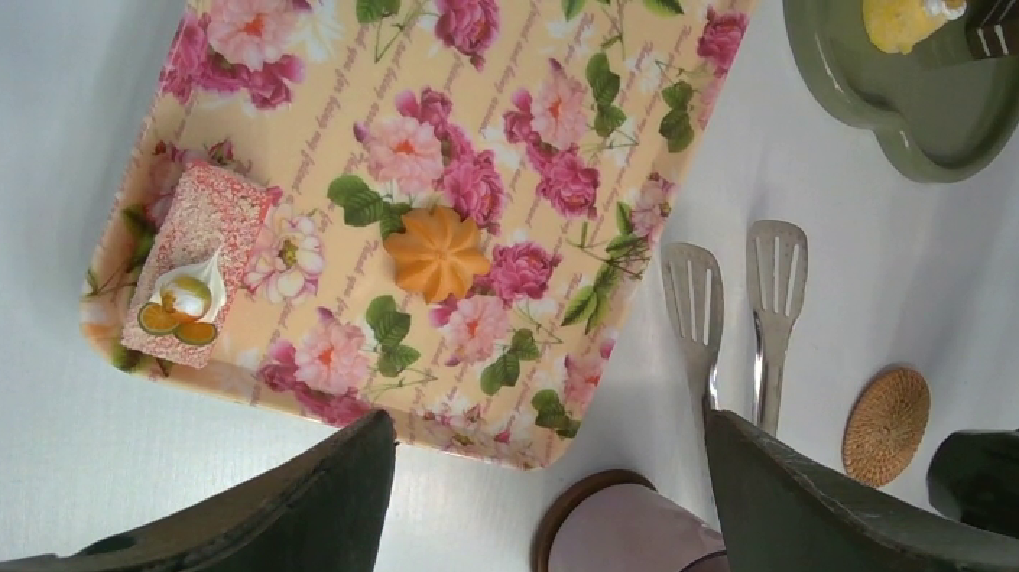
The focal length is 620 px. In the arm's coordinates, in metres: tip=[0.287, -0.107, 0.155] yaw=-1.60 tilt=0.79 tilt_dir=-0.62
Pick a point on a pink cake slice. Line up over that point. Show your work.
Pink cake slice: pixel (218, 208)
Where the gripper would land: (392, 320)
Gap right in the picture ≈ -0.062 m
Gap up in the picture ≈ 0.050 m
Picture right, in the arm's axes = (cos(yaw), sin(yaw)) = (cos(-1.60), sin(-1.60)) = (-0.029, -1.000)
Picture up, in the arm's axes = (-sin(yaw), cos(yaw)) = (1.000, -0.029)
Move = gap right × picture right + gap up × picture up = -0.062 × (-0.029, -1.000) + 0.050 × (1.000, -0.029) = (0.052, 0.061) m
Goal = tip + move = (0.287, -0.107) + (0.052, 0.061) = (0.339, -0.046) m
Distance to move = √(0.052² + 0.061²) = 0.080 m
Lined up to begin with (within 0.02 m)? 0.080 ≥ 0.02, so no
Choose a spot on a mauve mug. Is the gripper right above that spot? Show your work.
Mauve mug: pixel (628, 556)
Where the gripper would land: (392, 320)
Gap right in the picture ≈ 0.086 m
Gap up in the picture ≈ -0.112 m
Picture right, in the arm's axes = (cos(yaw), sin(yaw)) = (cos(-1.60), sin(-1.60)) = (-0.029, -1.000)
Picture up, in the arm's axes = (-sin(yaw), cos(yaw)) = (1.000, -0.029)
Move = gap right × picture right + gap up × picture up = 0.086 × (-0.029, -1.000) + (-0.112) × (1.000, -0.029) = (-0.114, -0.083) m
Goal = tip + move = (0.287, -0.107) + (-0.114, -0.083) = (0.173, -0.190) m
Distance to move = √((-0.114)² + (-0.083)²) = 0.141 m
Lined up (within 0.02 m)? 0.141 ≥ 0.02, so no
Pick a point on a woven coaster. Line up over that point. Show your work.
Woven coaster: pixel (888, 422)
Where the gripper would land: (392, 320)
Gap right in the picture ≈ 0.373 m
Gap up in the picture ≈ -0.120 m
Picture right, in the arm's axes = (cos(yaw), sin(yaw)) = (cos(-1.60), sin(-1.60)) = (-0.029, -1.000)
Picture up, in the arm's axes = (-sin(yaw), cos(yaw)) = (1.000, -0.029)
Move = gap right × picture right + gap up × picture up = 0.373 × (-0.029, -1.000) + (-0.120) × (1.000, -0.029) = (-0.131, -0.370) m
Goal = tip + move = (0.287, -0.107) + (-0.131, -0.370) = (0.156, -0.477) m
Distance to move = √((-0.131)² + (-0.370)²) = 0.393 m
Lined up to begin with (within 0.02 m)? 0.393 ≥ 0.02, so no
